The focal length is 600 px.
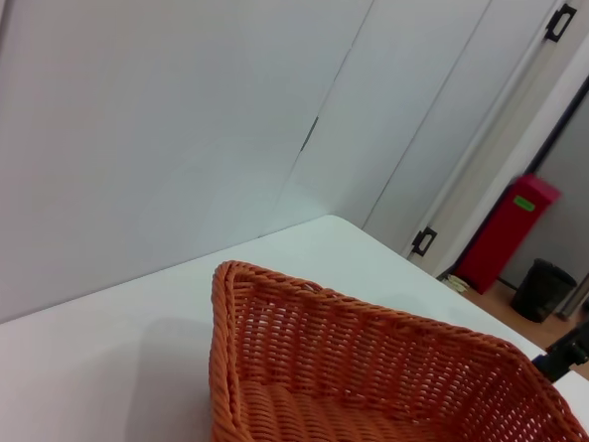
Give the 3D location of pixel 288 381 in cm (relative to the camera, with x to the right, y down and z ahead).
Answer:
(-0.5, 14.0, 52.5)

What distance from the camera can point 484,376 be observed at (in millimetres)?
562

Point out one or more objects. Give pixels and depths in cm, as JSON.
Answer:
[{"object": "red bin", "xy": [513, 227], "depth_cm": 258.3}, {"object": "black bin", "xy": [543, 286], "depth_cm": 260.3}]

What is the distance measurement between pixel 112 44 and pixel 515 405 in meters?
0.44

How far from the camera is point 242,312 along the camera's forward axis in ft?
1.65

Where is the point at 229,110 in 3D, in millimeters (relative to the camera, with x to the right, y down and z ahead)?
(-56, -96, 528)

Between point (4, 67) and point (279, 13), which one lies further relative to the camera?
point (279, 13)

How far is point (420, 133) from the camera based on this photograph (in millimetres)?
1038

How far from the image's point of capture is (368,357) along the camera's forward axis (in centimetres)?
53.6

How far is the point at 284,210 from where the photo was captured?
2.523 feet

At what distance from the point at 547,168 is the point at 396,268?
79.35 inches

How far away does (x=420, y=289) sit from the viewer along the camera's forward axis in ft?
2.81

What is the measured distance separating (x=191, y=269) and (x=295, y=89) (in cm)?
21.4

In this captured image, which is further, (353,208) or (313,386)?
(353,208)

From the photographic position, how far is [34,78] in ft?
1.13

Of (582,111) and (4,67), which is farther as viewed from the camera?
(582,111)

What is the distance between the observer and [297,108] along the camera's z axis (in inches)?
24.85

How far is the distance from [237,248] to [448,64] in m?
0.46
